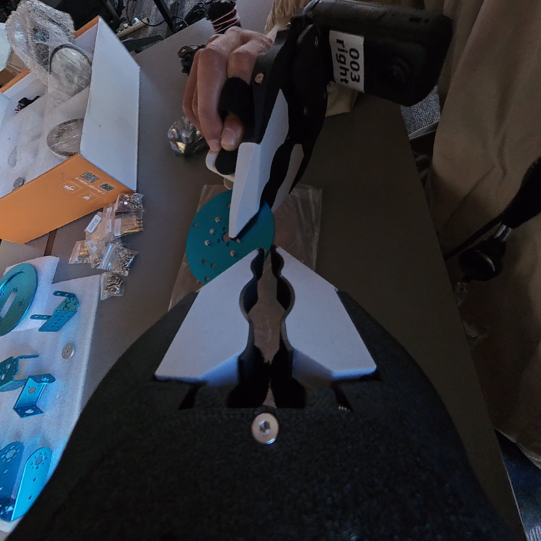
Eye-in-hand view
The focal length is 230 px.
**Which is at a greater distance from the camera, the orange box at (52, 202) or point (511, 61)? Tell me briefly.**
Farther: the orange box at (52, 202)

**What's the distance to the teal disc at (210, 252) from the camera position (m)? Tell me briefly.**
I'd say 0.177 metres.

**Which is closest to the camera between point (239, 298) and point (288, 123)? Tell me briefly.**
The nearer one is point (239, 298).

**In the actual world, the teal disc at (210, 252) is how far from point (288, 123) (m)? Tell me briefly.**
The distance is about 0.122 metres.

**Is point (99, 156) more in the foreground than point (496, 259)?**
no

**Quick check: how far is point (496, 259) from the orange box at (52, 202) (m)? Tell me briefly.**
roughly 0.569 metres

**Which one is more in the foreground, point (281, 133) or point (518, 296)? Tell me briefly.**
Should be point (281, 133).

